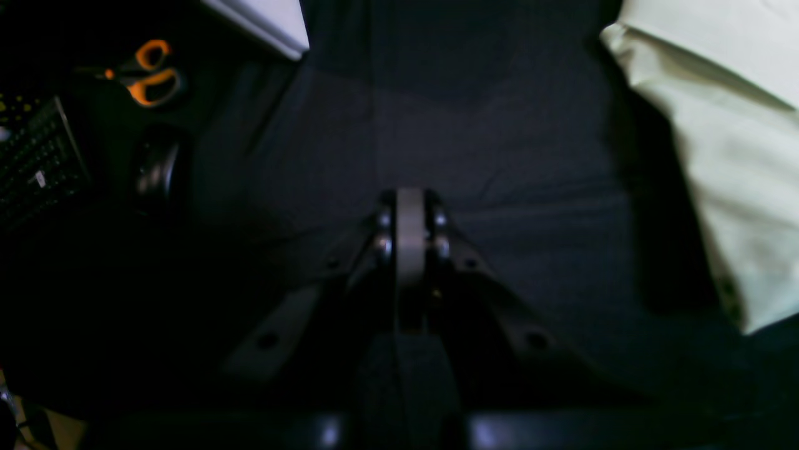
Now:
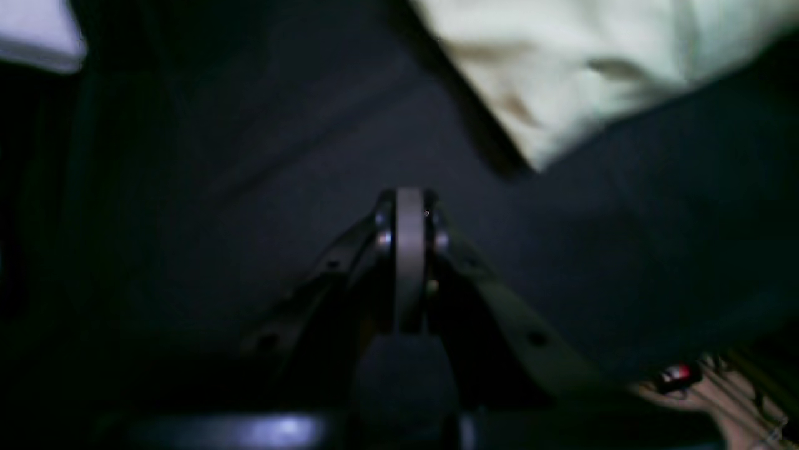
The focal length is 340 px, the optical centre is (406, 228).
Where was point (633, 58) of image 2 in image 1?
out of view
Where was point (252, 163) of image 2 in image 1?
[457, 218]
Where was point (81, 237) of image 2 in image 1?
[278, 200]
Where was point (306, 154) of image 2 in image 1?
[509, 233]
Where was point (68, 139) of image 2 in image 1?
[298, 118]
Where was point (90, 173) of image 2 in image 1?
[307, 155]
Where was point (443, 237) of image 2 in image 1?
on the gripper
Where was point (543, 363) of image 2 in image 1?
on the gripper
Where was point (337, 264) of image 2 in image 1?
on the gripper
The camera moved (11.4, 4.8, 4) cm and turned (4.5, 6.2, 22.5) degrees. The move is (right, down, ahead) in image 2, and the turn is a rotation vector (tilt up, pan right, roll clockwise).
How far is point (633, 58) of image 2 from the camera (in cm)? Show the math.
Match in image 1: out of view, so can't triangulate
Depth ≈ 18.0 cm
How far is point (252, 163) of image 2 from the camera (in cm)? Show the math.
Match in image 1: (457, 218)
Lens distortion: small
Without the rotation = (457, 218) rotated by (-4.5, -6.2, -22.5) degrees = (418, 233)
Disparity in x = 418 − 252 = 166 px
Pixels from centre = 418 − 406 = 12 px
Depth = (focal length × move right − pixels from centre × move ahead) / disparity = (340 × 11.4 − 12 × 4) / 166 = (3876 − 48) / 166 = 3828 / 166 = 23.1 cm
